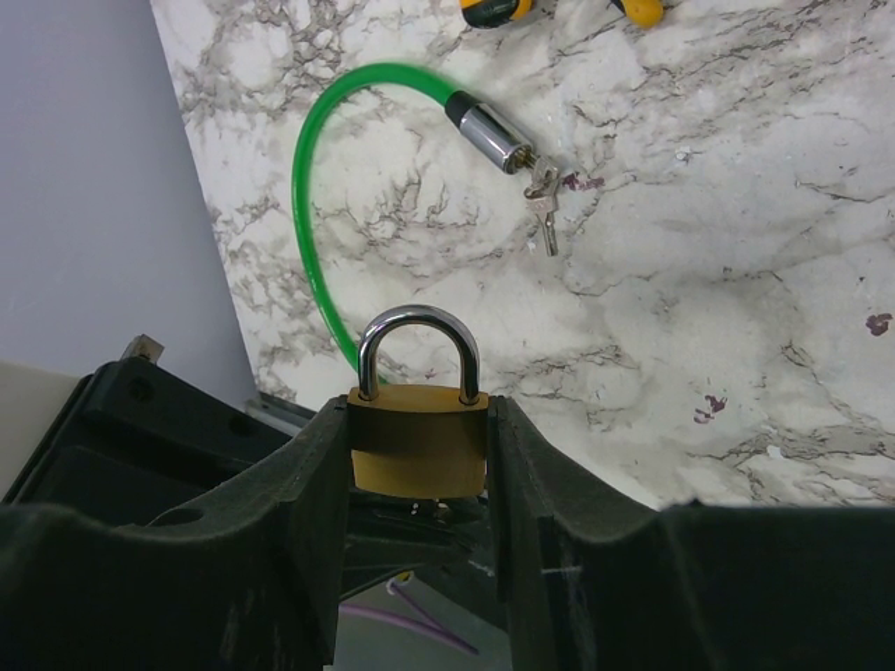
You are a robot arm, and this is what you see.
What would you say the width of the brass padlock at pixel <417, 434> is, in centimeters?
About 3.5 centimeters.
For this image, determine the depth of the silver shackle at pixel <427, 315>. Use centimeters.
About 12.7 centimeters.
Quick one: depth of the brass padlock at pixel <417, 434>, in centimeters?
About 13.7 centimeters.
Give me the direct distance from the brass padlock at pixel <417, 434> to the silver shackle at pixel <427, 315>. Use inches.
About 1.2 inches.
